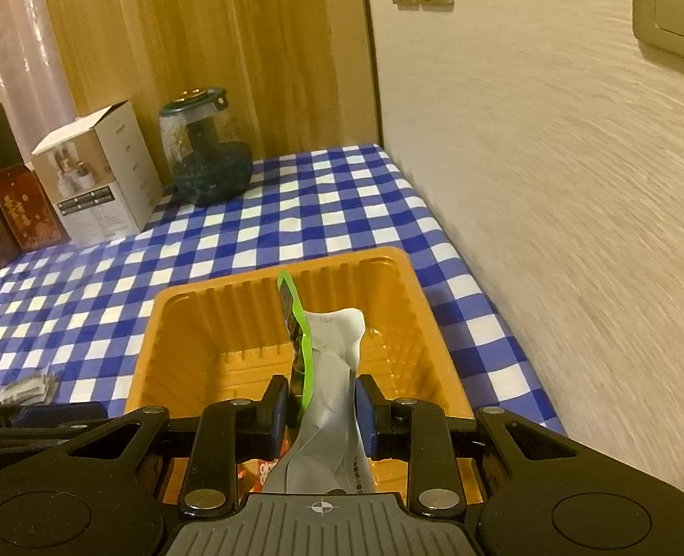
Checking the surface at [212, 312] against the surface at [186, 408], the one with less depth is the surface at [186, 408].
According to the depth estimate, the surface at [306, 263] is 32.8 centimetres from the camera.
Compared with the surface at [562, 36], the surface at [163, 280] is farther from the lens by 27.8 centimetres.
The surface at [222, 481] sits 6.0 centimetres from the camera.
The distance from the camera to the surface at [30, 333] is 40.5 centimetres.
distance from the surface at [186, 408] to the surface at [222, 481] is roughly 24.9 centimetres
